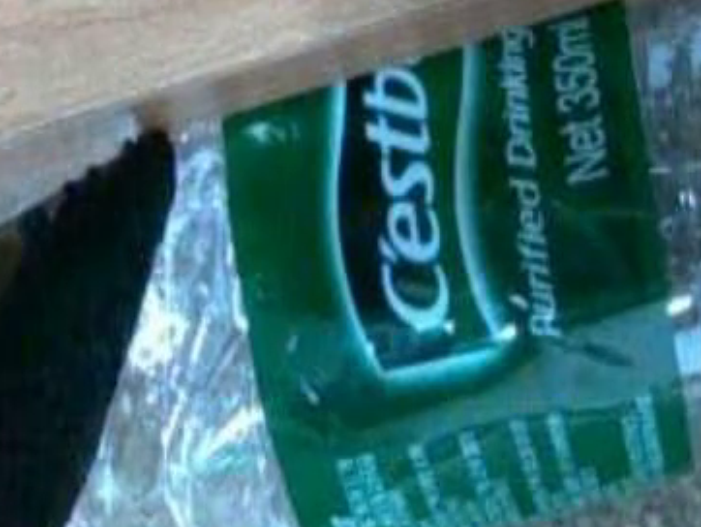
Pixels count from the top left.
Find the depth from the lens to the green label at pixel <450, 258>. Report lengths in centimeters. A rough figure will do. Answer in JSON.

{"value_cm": 12}

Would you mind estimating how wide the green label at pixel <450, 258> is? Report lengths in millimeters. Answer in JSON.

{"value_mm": 52}

